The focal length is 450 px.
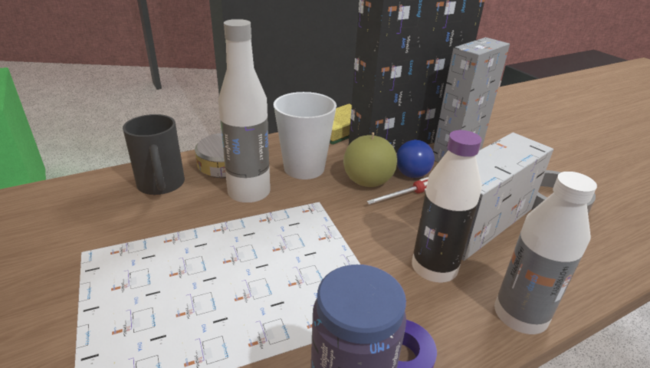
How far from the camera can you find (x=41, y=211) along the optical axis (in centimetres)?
57.6

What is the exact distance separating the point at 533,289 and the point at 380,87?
35.4cm

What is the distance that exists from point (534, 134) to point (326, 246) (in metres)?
0.498

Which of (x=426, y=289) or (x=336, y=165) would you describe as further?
(x=336, y=165)

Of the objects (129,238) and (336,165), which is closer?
(129,238)

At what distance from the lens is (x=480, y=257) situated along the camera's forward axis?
1.757 feet

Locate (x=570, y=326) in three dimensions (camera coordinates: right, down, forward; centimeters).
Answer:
(25.0, 14.6, 45.4)

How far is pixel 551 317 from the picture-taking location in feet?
1.434

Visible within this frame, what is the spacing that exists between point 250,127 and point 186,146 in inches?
76.95

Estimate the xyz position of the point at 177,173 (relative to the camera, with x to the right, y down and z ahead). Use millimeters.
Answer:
(-206, -14, 621)

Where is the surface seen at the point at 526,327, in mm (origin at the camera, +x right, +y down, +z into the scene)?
(200, 142, 440)

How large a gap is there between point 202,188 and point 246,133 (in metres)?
0.131

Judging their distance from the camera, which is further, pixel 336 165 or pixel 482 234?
pixel 336 165

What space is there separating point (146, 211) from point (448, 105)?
1.487 ft

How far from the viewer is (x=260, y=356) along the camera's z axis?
1.350 ft

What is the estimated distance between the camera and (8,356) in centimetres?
40.3

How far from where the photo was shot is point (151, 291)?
47.1 centimetres

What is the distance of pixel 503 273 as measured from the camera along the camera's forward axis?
514 mm

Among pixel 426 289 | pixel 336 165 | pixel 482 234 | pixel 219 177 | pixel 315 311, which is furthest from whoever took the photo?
pixel 336 165

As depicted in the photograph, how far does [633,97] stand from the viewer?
0.983 m

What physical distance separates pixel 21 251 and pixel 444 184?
48.1 centimetres

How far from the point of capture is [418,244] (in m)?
0.493

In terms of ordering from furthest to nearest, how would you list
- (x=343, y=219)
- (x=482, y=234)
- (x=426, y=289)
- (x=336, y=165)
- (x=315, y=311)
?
1. (x=336, y=165)
2. (x=343, y=219)
3. (x=482, y=234)
4. (x=426, y=289)
5. (x=315, y=311)
